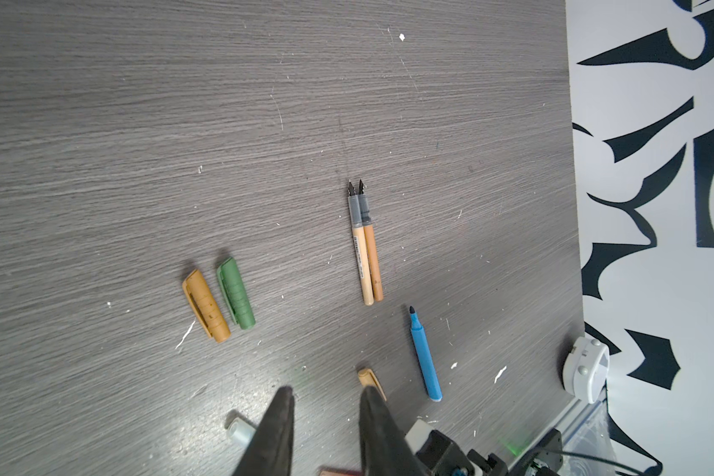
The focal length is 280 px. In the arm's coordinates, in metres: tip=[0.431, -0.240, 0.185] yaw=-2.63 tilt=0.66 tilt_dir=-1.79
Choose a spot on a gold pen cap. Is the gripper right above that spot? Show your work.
Gold pen cap: pixel (194, 287)
Spot straight below the gripper: (232, 310)
Error right in the picture ≈ -0.029 m
Error up in the picture ≈ 0.021 m
Picture right, in the arm's axes = (cos(yaw), sin(yaw)) = (cos(-2.63), sin(-2.63)) = (-0.872, -0.490)
Picture up, in the arm's axes = (-sin(yaw), cos(yaw)) = (0.490, -0.872)
Move = error right × picture right + error up × picture up = -0.029 × (-0.872, -0.490) + 0.021 × (0.490, -0.872) = (0.036, -0.004) m
Goal = tip + move = (0.431, -0.240) + (0.036, -0.004) = (0.467, -0.244) m
Length of the move = √(0.036² + (-0.004)²) = 0.036 m
Lined up (within 0.02 m)? 0.036 ≥ 0.02, so no
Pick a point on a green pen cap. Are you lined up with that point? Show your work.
Green pen cap: pixel (231, 283)
Spot straight below the gripper: (232, 310)
Error right in the picture ≈ -0.001 m
Error up in the picture ≈ 0.021 m
Picture right, in the arm's axes = (cos(yaw), sin(yaw)) = (cos(-2.63), sin(-2.63)) = (-0.872, -0.490)
Picture up, in the arm's axes = (-sin(yaw), cos(yaw)) = (0.490, -0.872)
Move = error right × picture right + error up × picture up = -0.001 × (-0.872, -0.490) + 0.021 × (0.490, -0.872) = (0.011, -0.018) m
Goal = tip + move = (0.431, -0.240) + (0.011, -0.018) = (0.442, -0.258) m
Length of the move = √(0.011² + (-0.018)²) = 0.021 m
Lined up (within 0.02 m)? 0.021 ≥ 0.02, so no
